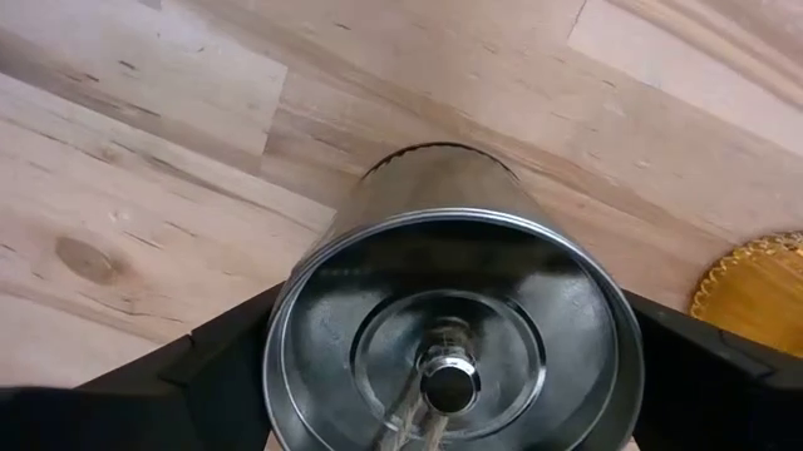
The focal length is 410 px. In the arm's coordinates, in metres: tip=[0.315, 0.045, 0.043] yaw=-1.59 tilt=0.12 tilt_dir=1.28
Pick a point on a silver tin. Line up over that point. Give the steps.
Silver tin: pixel (453, 338)
Where the gripper would land: (449, 295)
Gap right in the picture ≈ 0.001 m
Gap up in the picture ≈ 0.011 m (measured in the arm's xy plane; from this camera angle, the point appears below the landing spot)
Picture right, in the arm's axes = (cos(yaw), sin(yaw)) = (cos(-1.59), sin(-1.59)) = (-0.019, -1.000)
Picture up, in the arm's axes = (-sin(yaw), cos(yaw)) = (1.000, -0.019)
Move = gap right × picture right + gap up × picture up = 0.001 × (-0.019, -1.000) + 0.011 × (1.000, -0.019) = (0.011, -0.001) m
Target = tip + move = (0.315, 0.045) + (0.011, -0.001) = (0.326, 0.044) m
Length of the move = √(0.011² + (-0.001)²) = 0.011 m
Lined up already (within 0.02 m)? 0.011 < 0.02, so yes
